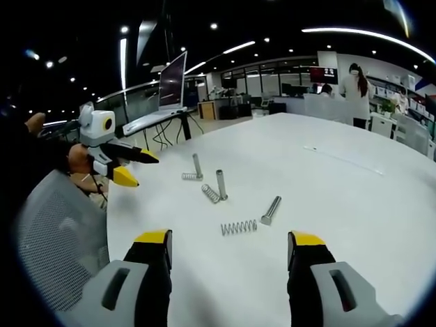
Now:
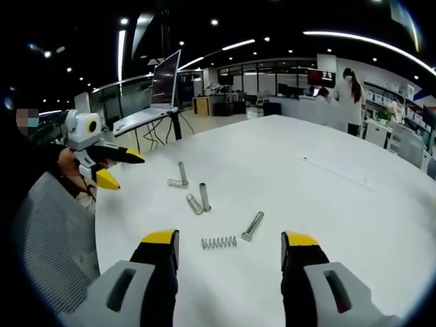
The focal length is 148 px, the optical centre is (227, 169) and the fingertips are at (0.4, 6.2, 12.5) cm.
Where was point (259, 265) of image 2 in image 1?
[276, 252]
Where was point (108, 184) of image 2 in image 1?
[126, 181]
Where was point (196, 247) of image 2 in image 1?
[214, 234]
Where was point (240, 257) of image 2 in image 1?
[258, 243]
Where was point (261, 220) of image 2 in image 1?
[279, 204]
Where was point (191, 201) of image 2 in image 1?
[208, 191]
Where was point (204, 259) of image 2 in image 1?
[221, 246]
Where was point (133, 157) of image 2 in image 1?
[147, 157]
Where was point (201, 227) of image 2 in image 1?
[219, 215]
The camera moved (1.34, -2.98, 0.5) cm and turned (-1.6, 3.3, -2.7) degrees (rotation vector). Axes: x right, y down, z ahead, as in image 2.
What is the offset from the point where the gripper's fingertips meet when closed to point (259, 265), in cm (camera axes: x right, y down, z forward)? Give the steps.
Match in image 1: (276, 252)
Lens distortion: too large to triangulate
Estimated depth ~ 16.9 cm
Right of the camera ~ 4.4 cm
Down from the camera ~ 13.3 cm
Offset = (right, down, depth) - fingertips = (4.4, 13.3, 16.9) - (0.4, 6.2, 12.5) = (4.0, 7.1, 4.4) cm
Is that point where the fingertips would close? no
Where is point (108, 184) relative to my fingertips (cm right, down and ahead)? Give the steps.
Match in image 1: (126, 181)
Lens distortion: too large to triangulate
Estimated depth ~ 18.1 cm
Right of the camera ~ -19.2 cm
Down from the camera ~ 2.4 cm
Offset = (right, down, depth) - fingertips = (-19.2, 2.4, 18.1) - (0.4, 6.2, 12.5) = (-19.6, -3.8, 5.6) cm
Is that point where the fingertips would close? no
